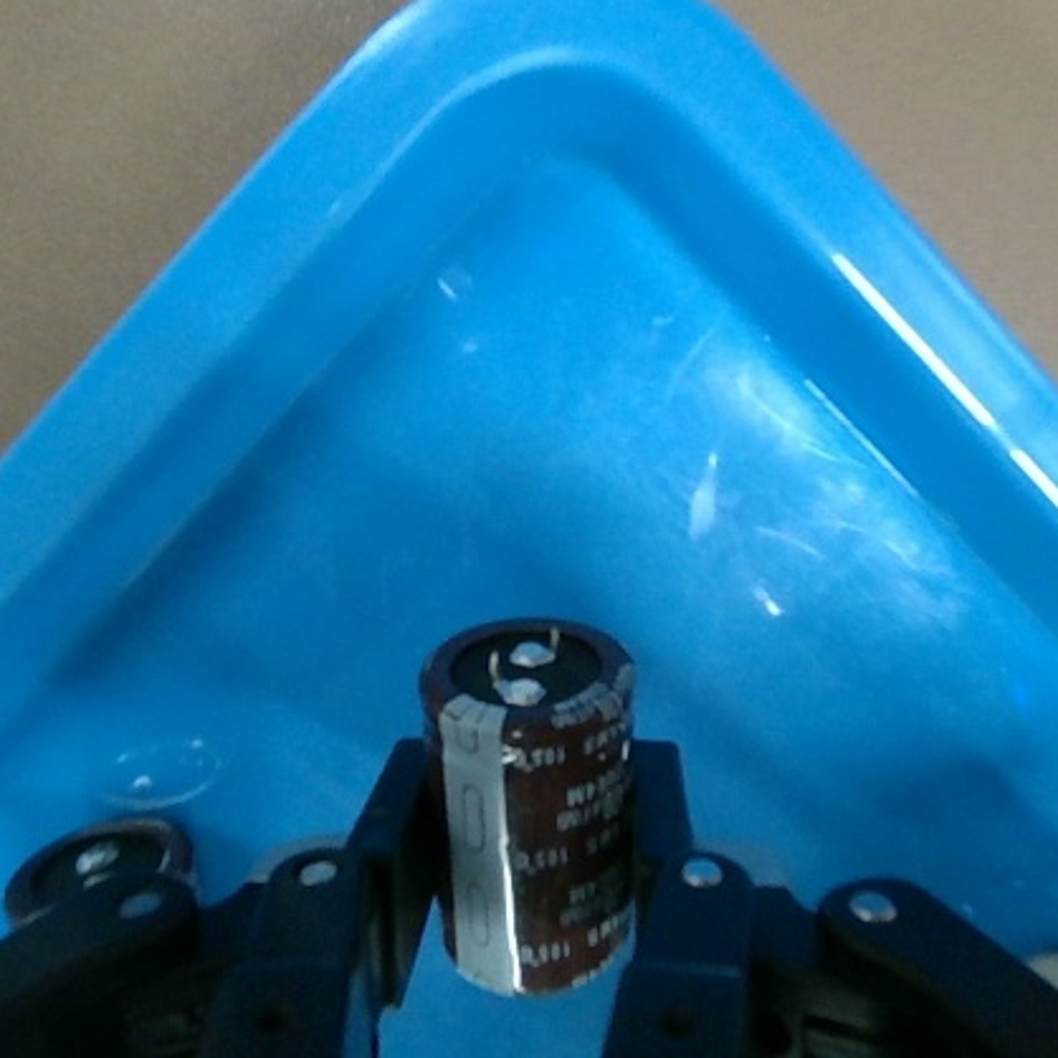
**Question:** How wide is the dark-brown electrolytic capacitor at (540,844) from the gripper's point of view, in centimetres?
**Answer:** 2.6 cm

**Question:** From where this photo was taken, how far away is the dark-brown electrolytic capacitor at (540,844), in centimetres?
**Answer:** The depth is 12.7 cm.

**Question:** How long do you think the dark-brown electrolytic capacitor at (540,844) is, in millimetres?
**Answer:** 51 mm or so.

